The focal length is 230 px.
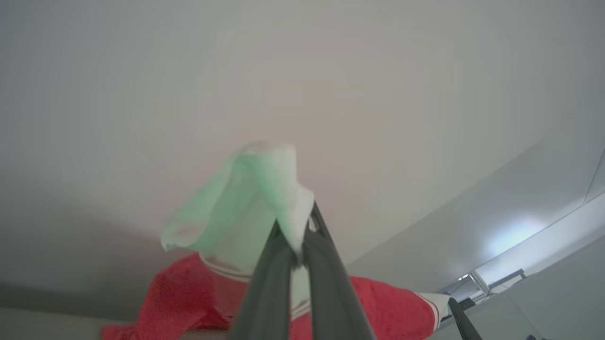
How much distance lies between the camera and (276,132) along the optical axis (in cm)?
28.2
